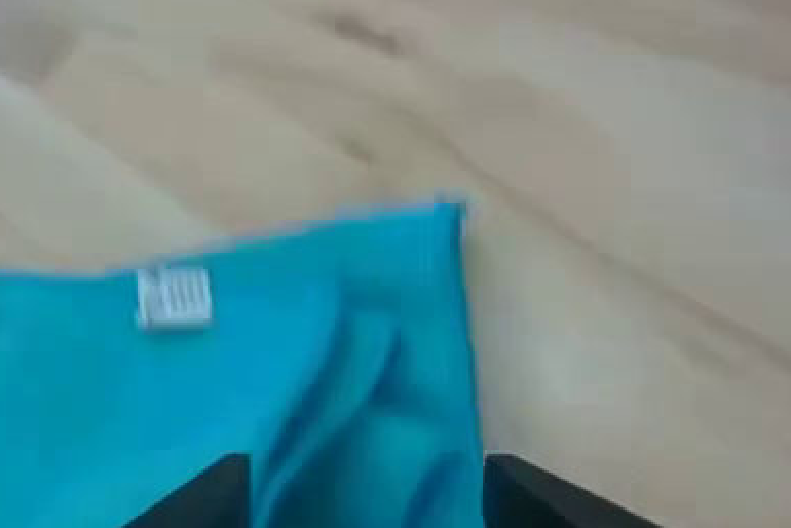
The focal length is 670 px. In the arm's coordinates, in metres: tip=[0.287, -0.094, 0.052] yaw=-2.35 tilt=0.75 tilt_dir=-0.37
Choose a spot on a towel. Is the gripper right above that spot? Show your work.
Towel: pixel (290, 360)
Going straight down, the gripper lands at: (427, 508)
Offset right in the image ≈ -0.029 m
Offset up in the image ≈ 0.035 m
Image right, in the arm's axes = (cos(yaw), sin(yaw)) = (cos(-2.35), sin(-2.35)) = (-0.703, -0.711)
Image up, in the arm's axes = (-sin(yaw), cos(yaw)) = (0.711, -0.703)
Move = offset right · image right + offset up · image up = -0.029 · (-0.703, -0.711) + 0.035 · (0.711, -0.703) = (0.045, -0.004) m
Target = tip + move = (0.287, -0.094) + (0.045, -0.004) = (0.332, -0.098) m
Length of the move = √(0.045² + (-0.004)²) = 0.045 m
Lined up (within 0.02 m)? 0.045 ≥ 0.02, so no
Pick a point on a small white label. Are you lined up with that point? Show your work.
Small white label: pixel (171, 286)
Going straight down, the gripper lands at: (427, 508)
Offset right in the image ≈ -0.063 m
Offset up in the image ≈ 0.059 m
Image right, in the arm's axes = (cos(yaw), sin(yaw)) = (cos(-2.35), sin(-2.35)) = (-0.703, -0.711)
Image up, in the arm's axes = (-sin(yaw), cos(yaw)) = (0.711, -0.703)
Move = offset right · image right + offset up · image up = -0.063 · (-0.703, -0.711) + 0.059 · (0.711, -0.703) = (0.086, 0.003) m
Target = tip + move = (0.287, -0.094) + (0.086, 0.003) = (0.373, -0.091) m
Length of the move = √(0.086² + 0.003²) = 0.086 m
Lined up (within 0.02 m)? 0.086 ≥ 0.02, so no
